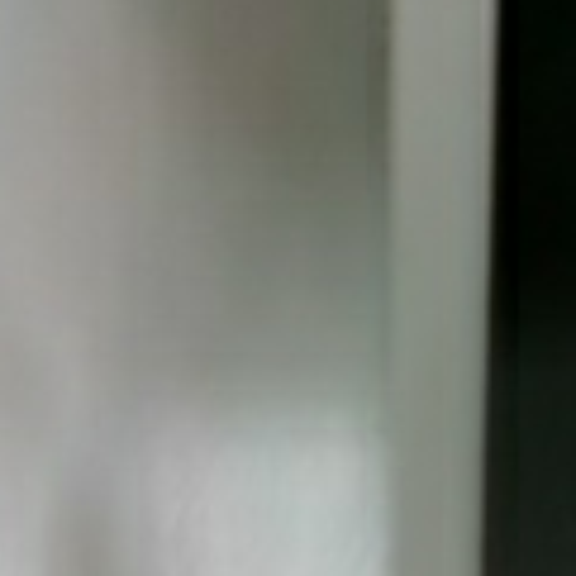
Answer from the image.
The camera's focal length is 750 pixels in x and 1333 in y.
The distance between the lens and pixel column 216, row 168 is 8.6 cm.
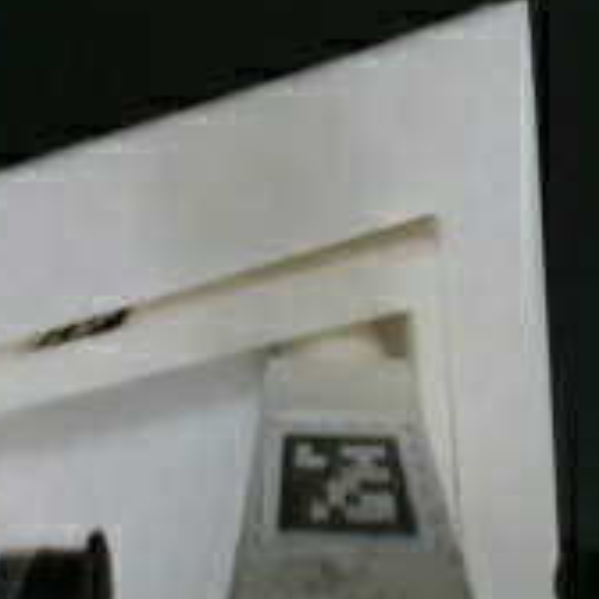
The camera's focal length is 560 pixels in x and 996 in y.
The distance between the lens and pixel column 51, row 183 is 12.0 cm.
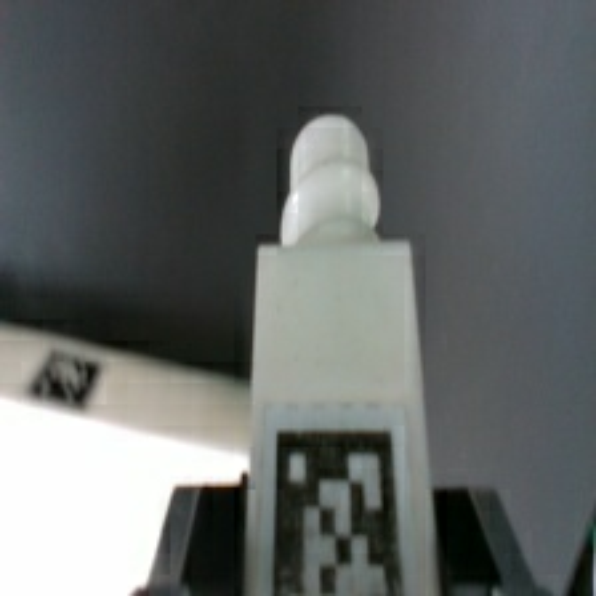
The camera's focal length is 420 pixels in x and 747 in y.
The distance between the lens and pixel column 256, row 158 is 17.5 cm.
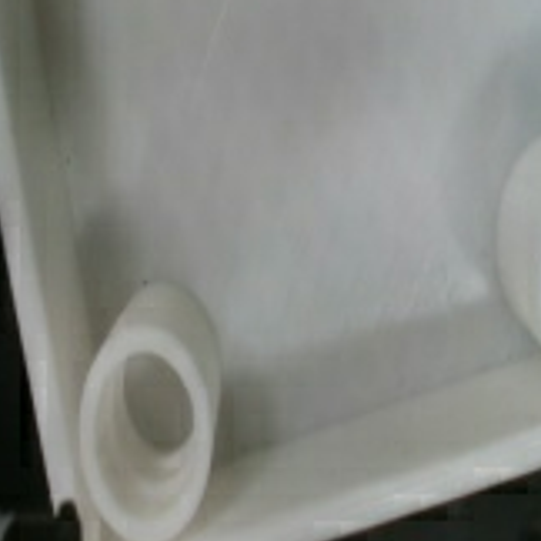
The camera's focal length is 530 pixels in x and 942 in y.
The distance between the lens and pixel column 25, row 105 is 12.9 cm.
